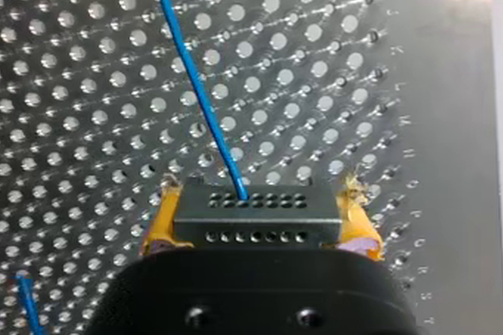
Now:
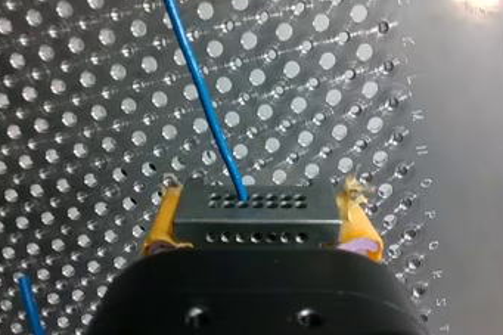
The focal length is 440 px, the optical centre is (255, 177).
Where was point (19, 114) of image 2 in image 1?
[23, 119]
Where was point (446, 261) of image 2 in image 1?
[431, 258]
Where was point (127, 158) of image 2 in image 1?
[127, 161]
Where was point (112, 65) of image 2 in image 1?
[113, 73]
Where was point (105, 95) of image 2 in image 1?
[106, 100]
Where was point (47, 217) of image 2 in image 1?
[50, 217]
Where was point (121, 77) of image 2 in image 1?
[121, 84]
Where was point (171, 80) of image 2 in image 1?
[170, 87]
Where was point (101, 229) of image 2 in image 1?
[101, 228]
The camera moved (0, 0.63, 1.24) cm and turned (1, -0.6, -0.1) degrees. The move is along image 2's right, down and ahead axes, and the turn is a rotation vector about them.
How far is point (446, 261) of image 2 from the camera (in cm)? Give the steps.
In image 1: (431, 258)
Lens distortion: small
Corrected for the turn = (431, 258) rotated by (-1, 0.6, 0.1) degrees = (437, 267)
Disparity in x = 437 − 446 = -9 px, too small to triangulate
Depth by eye ≈ 27.1 cm
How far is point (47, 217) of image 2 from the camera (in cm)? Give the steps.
In image 1: (50, 217)
Lens distortion: small
Corrected for the turn = (50, 217) rotated by (-1, 0.6, 0.1) degrees = (55, 224)
Disparity in x = 55 − 47 = 8 px, too small to triangulate
Depth by eye ≈ 30.2 cm
